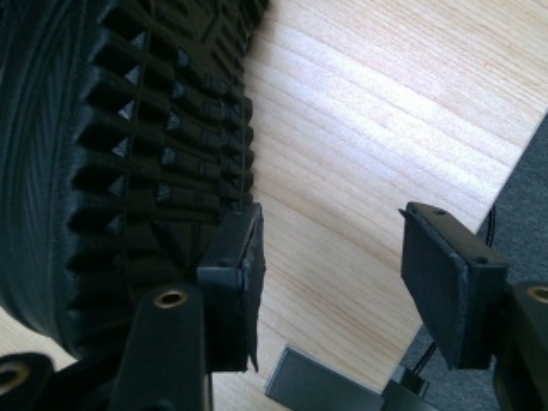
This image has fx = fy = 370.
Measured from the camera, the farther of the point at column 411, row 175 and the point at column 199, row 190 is the point at column 411, row 175.
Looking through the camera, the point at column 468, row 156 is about 15.6 cm away.
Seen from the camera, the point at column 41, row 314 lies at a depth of 9.2 cm.
